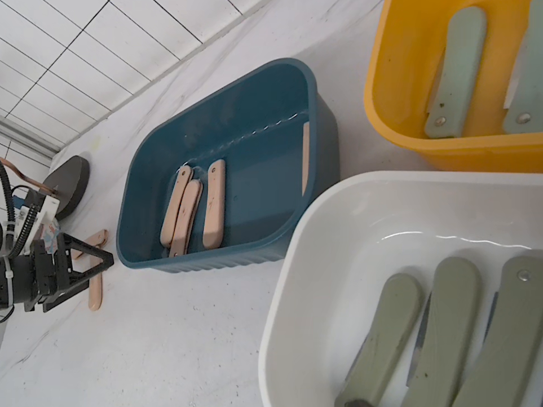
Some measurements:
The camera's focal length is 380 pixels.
Question: Camera-to-spot at (46, 90) range? Reply in plain English.
Answer: About 676 millimetres.

Question: The spot at (46, 90) and the spot at (157, 76): distance? Reply in plain English.
Answer: It comes to 247 millimetres.

Question: How far is the spot at (157, 76) from me, looking through this camera? Reply in plain English.
Answer: The spot at (157, 76) sits about 657 millimetres away.

